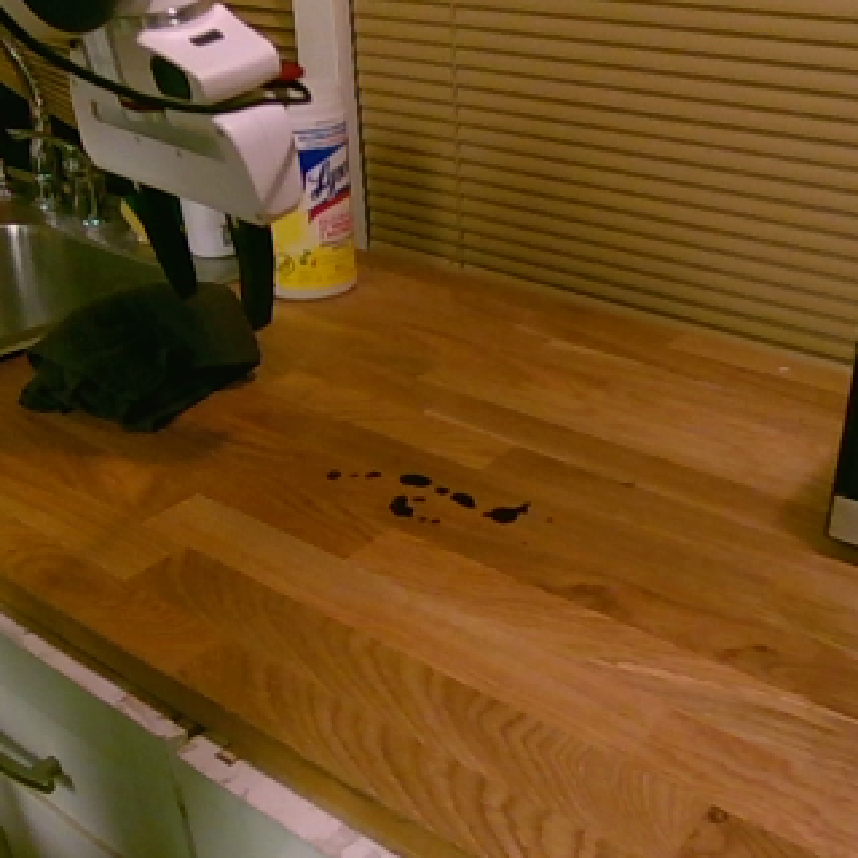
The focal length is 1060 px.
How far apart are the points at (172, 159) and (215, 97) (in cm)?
9.0
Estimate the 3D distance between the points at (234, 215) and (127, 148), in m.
0.102
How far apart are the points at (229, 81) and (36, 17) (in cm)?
11.4
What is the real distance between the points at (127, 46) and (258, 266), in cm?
16.2
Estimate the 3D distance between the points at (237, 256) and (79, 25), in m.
0.195
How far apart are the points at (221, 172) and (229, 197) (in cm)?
1.6
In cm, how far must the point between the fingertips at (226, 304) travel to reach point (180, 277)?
4.4
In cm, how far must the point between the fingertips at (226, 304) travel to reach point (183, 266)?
4.6
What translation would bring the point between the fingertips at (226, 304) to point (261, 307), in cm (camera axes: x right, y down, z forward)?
3.5, 0.9, -3.6
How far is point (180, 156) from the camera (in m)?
0.703
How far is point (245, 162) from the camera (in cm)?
65.5
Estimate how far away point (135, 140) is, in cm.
72.8
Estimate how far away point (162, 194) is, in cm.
77.4
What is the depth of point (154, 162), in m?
0.727
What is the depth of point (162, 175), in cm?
72.9
